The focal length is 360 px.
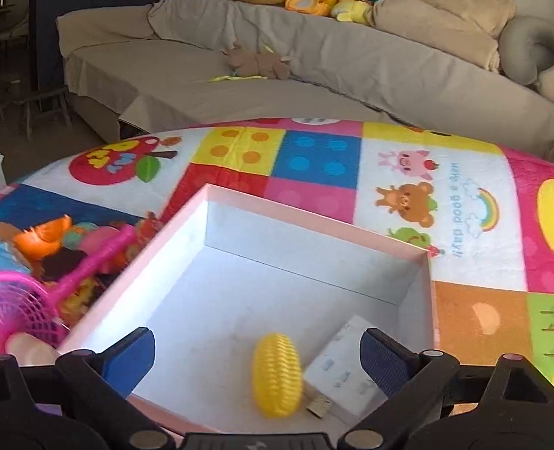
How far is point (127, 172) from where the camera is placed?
40.7 cm

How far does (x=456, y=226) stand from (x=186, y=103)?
836 mm

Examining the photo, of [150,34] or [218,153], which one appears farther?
[150,34]

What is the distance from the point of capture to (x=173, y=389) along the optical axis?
0.719ft

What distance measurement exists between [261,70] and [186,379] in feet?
4.175

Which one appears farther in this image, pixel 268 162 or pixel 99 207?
pixel 268 162

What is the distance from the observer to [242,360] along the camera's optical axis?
0.819 feet

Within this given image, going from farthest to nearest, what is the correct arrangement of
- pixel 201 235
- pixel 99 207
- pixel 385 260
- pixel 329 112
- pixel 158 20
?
pixel 158 20 > pixel 329 112 > pixel 99 207 > pixel 201 235 > pixel 385 260

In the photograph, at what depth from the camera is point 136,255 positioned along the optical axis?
26.5cm

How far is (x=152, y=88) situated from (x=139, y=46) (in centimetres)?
80.4

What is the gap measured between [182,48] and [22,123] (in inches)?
40.05

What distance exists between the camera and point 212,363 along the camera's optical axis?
0.795 ft

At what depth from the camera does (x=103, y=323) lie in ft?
0.615

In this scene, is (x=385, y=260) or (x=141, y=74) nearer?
(x=385, y=260)

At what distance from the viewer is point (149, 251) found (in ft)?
0.790

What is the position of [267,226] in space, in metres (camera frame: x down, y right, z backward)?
(0.001, -0.008, -0.309)

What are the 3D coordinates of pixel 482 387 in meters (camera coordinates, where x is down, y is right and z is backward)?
(0.041, 0.054, -0.077)

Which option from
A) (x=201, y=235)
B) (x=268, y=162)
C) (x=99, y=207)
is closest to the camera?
(x=201, y=235)

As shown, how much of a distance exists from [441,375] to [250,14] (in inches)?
67.87

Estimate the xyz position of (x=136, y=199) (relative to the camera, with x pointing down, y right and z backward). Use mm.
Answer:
(-29, -152, -379)

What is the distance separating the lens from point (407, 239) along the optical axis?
0.367 metres

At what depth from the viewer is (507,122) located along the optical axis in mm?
881

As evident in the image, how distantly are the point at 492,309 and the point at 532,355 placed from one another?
64 millimetres
